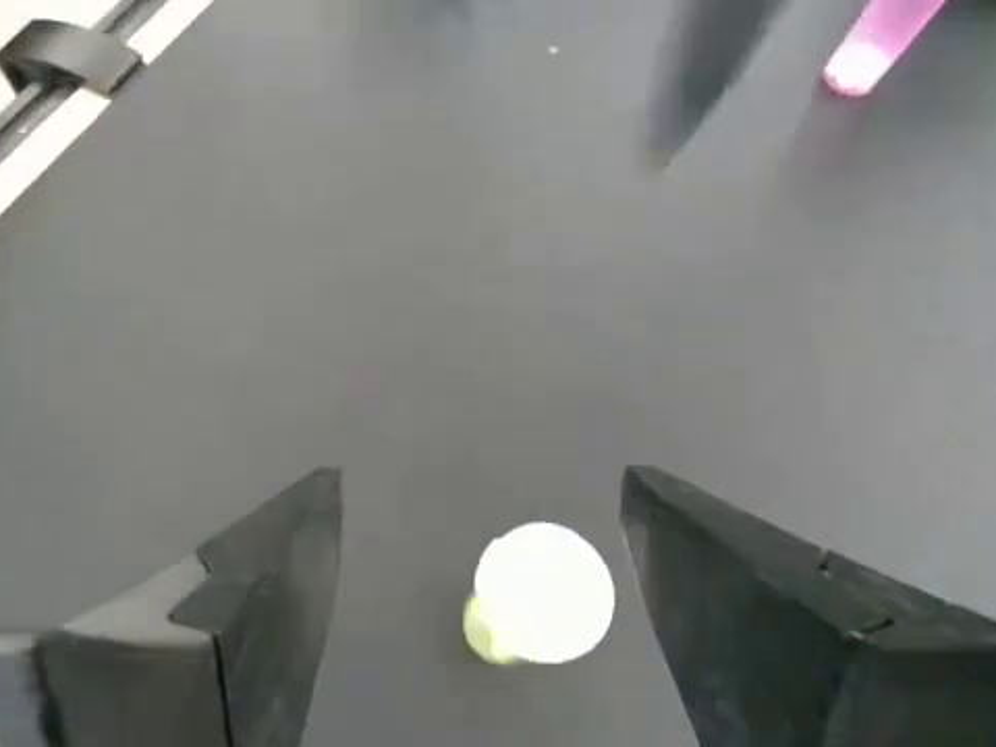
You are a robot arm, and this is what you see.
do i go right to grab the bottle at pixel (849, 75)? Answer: yes
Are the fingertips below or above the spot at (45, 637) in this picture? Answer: above
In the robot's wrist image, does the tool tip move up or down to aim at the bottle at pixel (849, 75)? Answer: up
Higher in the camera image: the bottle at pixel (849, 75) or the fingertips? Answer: the bottle at pixel (849, 75)
